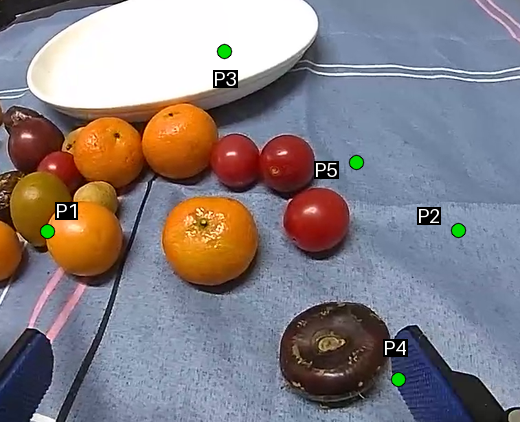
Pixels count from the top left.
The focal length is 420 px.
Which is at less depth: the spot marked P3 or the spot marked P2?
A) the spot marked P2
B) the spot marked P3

A) the spot marked P2

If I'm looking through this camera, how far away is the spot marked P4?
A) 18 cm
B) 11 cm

B) 11 cm

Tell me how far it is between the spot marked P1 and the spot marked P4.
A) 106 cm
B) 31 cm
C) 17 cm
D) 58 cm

C) 17 cm

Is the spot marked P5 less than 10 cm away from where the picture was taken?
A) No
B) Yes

A) No

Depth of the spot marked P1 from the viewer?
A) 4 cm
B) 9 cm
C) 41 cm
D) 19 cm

D) 19 cm

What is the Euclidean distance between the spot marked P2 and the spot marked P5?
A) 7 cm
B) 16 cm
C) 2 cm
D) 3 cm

A) 7 cm

